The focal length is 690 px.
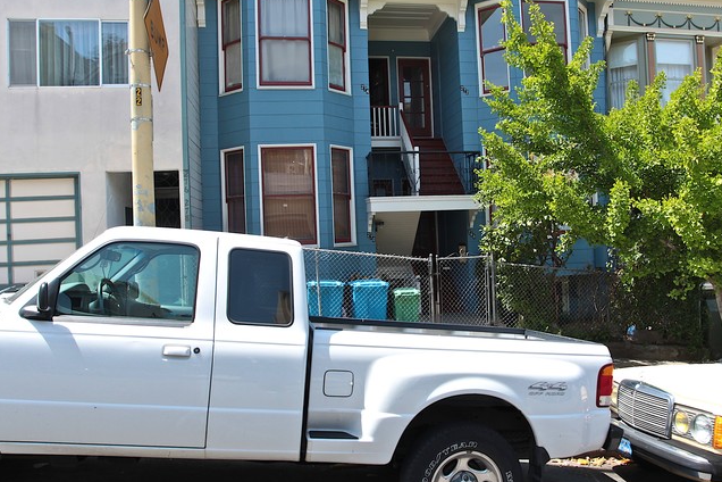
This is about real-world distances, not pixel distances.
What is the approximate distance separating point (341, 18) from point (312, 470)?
11.2 metres

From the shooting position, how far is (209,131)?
14428mm

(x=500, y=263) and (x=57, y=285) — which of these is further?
(x=500, y=263)

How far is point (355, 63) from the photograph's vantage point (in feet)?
48.7

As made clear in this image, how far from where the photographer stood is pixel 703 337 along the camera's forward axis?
10743 mm

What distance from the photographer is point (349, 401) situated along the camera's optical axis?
172 inches

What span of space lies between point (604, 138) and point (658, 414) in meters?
4.32

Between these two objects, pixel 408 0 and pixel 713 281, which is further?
pixel 408 0

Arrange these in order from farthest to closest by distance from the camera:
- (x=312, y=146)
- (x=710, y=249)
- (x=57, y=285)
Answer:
(x=312, y=146) > (x=710, y=249) > (x=57, y=285)

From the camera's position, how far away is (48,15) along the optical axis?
510 inches

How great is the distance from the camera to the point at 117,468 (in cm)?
568

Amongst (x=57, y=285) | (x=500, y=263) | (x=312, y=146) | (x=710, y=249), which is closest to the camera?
(x=57, y=285)

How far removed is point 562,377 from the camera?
4498 millimetres

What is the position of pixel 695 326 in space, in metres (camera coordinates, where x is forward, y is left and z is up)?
(10.78, -5.31, -1.36)

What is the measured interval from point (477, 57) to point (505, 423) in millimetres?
11858

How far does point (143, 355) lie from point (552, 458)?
266 centimetres

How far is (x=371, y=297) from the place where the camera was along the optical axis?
11.7 metres

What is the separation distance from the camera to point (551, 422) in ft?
14.6

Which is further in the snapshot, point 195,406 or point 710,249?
point 710,249

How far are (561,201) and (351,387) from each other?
4.78 meters

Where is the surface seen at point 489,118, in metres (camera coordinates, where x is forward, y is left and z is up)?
(15.12, -2.85, 2.70)

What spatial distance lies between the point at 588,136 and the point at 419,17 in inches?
348

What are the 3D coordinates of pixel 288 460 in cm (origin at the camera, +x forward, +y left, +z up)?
(436, 44, -137)
